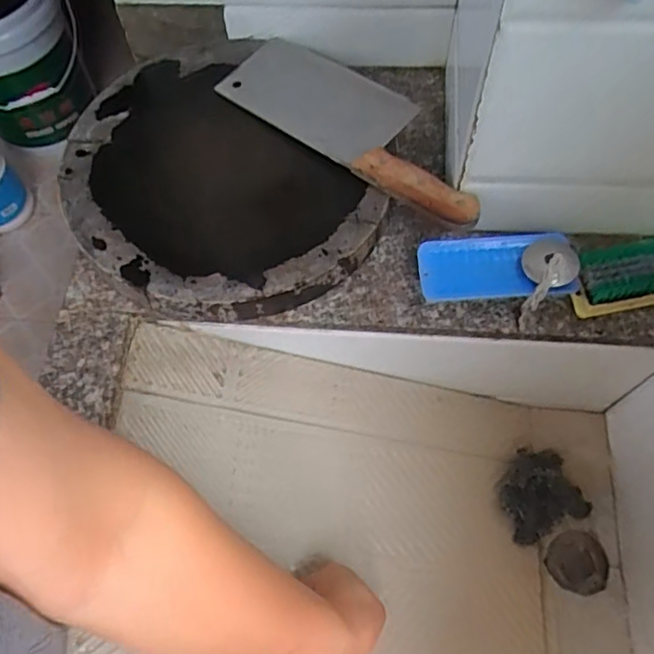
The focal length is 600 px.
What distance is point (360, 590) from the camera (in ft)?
1.526

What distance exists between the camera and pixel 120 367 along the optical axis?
52.9 cm

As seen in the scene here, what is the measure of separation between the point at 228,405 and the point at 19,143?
1423 mm

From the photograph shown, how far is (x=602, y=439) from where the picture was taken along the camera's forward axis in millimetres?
682

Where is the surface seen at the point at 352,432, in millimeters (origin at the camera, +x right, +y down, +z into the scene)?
(25, 105, 595)

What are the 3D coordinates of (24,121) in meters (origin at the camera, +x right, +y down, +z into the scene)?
(-0.793, -0.538, 1.546)

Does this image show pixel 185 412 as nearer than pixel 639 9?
No

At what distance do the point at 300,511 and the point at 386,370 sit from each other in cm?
17.4

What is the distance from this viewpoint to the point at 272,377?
58.9 centimetres

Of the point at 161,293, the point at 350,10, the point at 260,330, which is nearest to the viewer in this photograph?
the point at 161,293

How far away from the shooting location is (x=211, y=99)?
2.043 ft

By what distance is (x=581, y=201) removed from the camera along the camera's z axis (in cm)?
52.2

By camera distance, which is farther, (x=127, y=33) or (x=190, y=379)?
(x=127, y=33)

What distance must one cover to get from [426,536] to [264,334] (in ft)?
0.828

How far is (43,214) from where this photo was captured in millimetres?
1573

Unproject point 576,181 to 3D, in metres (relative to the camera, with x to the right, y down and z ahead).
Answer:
(0.207, -0.121, 0.497)

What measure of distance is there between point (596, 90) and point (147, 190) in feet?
1.306

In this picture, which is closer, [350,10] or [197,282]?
[197,282]

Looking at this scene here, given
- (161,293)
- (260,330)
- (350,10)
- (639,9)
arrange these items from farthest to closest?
(350,10)
(260,330)
(161,293)
(639,9)

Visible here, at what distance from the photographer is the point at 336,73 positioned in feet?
1.985

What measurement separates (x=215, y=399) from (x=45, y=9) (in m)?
1.377

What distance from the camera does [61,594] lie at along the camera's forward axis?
0.850 feet

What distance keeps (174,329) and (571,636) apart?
49.0 cm
